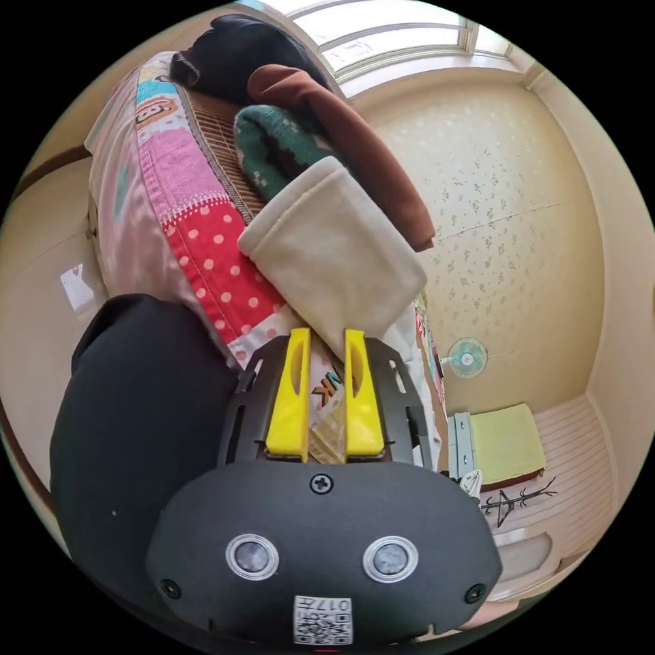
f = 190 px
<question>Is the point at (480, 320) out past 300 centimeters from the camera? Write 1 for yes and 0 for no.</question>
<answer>0</answer>
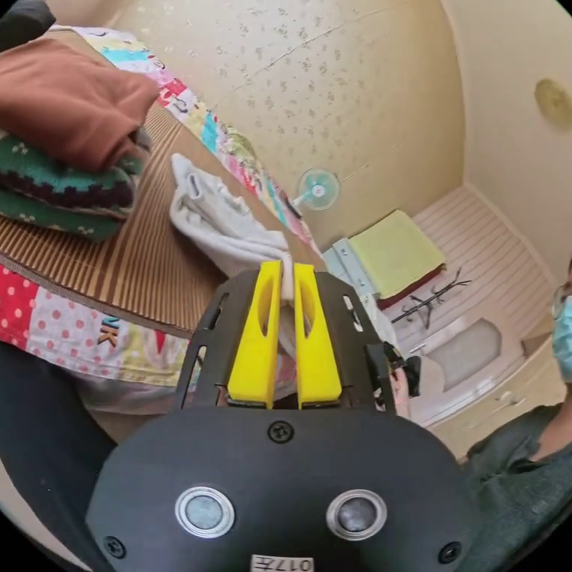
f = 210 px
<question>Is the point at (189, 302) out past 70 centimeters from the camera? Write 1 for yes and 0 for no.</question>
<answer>0</answer>
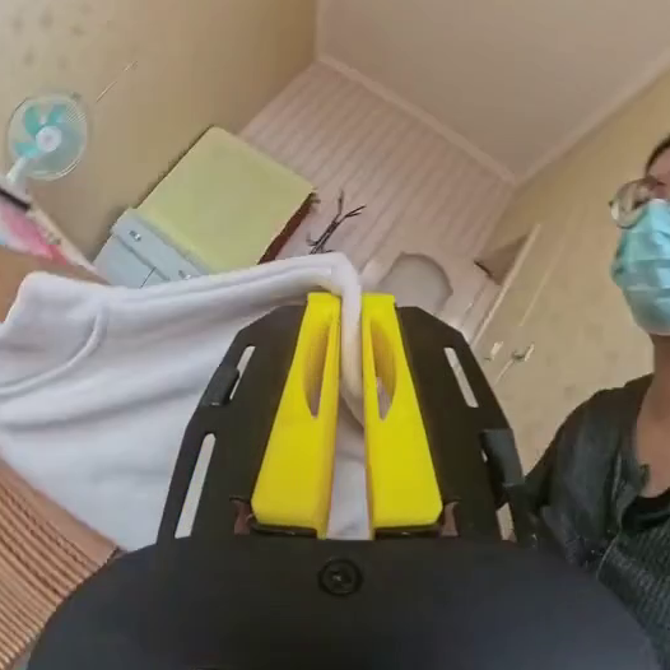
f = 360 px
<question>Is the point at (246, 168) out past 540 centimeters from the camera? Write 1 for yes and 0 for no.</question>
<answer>0</answer>
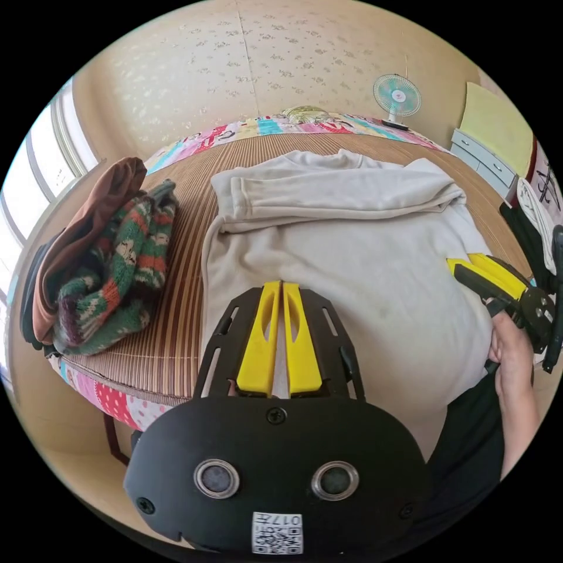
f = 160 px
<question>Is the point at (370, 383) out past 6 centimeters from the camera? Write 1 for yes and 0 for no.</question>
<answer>1</answer>
